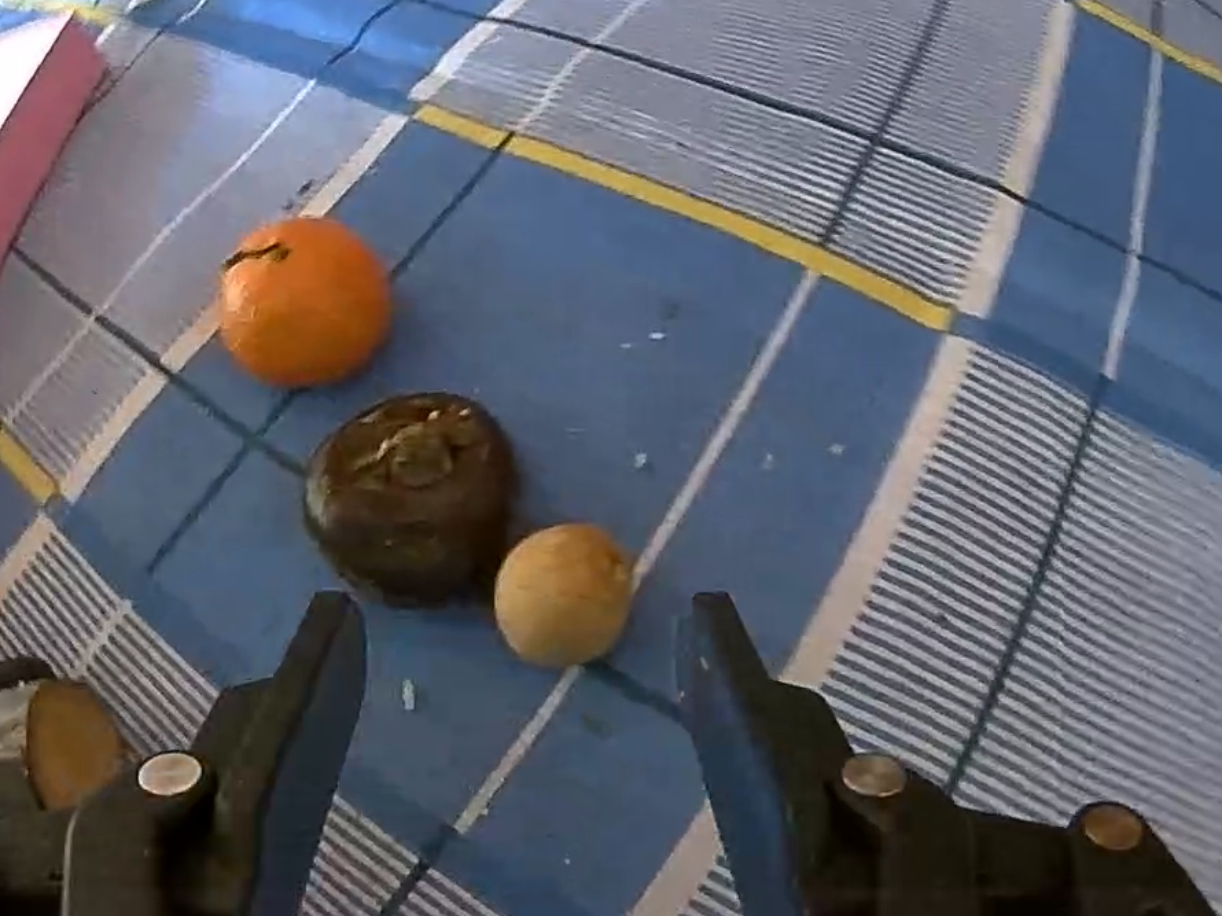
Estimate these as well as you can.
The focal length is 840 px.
Q1. How wide is the orange, so I know how far to open the claw? Reply in plain English.
A1. It measures about 42 mm.

Q2. what is distance between the dark wrinkled fruit at pixel (412, 511) and the orange at pixel (309, 304)
Reply in plain English.
A2. Approximately 55 mm.

Q3. Which is closer to where the photo was taken from, the small tan round fruit at pixel (567, 593) or the orange? Reply in plain English.
A3. The small tan round fruit, I think.

